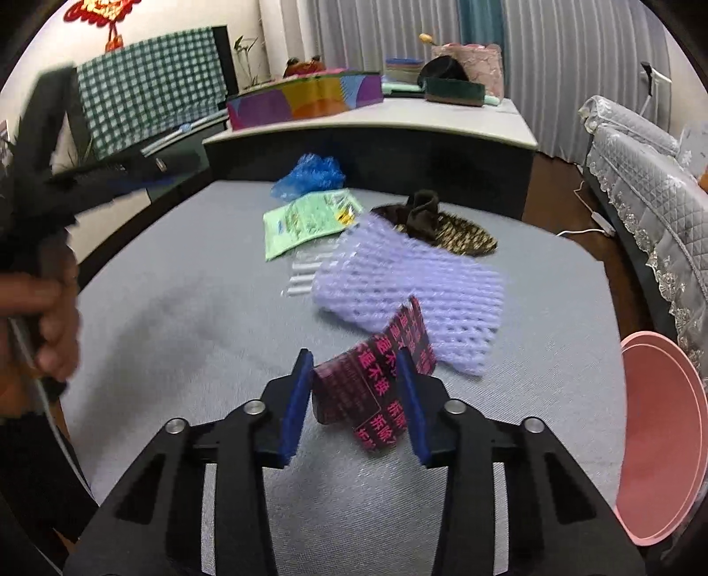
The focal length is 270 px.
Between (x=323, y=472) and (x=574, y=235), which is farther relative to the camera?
(x=574, y=235)

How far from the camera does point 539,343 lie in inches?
6.58

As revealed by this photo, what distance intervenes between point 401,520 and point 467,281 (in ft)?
0.580

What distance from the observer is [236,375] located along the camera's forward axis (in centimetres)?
18.0

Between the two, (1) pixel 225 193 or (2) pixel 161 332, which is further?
(1) pixel 225 193

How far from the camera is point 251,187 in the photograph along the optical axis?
43.9 centimetres

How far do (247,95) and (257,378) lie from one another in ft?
1.560

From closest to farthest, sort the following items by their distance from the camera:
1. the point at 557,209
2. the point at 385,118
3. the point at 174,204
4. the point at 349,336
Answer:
the point at 349,336 → the point at 385,118 → the point at 557,209 → the point at 174,204

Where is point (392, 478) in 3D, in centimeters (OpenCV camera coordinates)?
(2.1, 10.3, 12.2)

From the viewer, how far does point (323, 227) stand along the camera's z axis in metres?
0.290

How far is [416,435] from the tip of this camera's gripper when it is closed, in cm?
6.0

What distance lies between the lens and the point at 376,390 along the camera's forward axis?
0.123m

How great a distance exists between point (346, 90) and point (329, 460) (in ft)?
1.637

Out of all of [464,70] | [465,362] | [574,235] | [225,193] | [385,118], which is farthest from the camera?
[574,235]

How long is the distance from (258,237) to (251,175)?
22.2 centimetres

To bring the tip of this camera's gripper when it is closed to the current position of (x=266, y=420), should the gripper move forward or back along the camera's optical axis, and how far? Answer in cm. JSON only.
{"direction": "back", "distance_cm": 5.7}

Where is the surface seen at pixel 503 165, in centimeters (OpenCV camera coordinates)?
(16.8, -14.0, 24.8)

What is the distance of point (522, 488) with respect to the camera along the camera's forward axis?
0.155ft

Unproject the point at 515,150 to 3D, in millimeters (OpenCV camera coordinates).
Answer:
(176, -152, 229)

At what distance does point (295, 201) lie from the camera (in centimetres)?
34.0

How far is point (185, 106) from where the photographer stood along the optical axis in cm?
106.3

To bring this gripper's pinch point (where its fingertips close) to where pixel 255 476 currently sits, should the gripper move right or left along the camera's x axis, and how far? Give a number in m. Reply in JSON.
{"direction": "left", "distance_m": 0.024}

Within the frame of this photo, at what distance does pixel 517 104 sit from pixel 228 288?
2179 mm

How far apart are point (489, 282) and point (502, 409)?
0.107 metres

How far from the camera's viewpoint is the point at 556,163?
137.1 cm

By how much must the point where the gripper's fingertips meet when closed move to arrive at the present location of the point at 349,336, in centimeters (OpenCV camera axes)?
(-0.4, -0.3, 6.7)
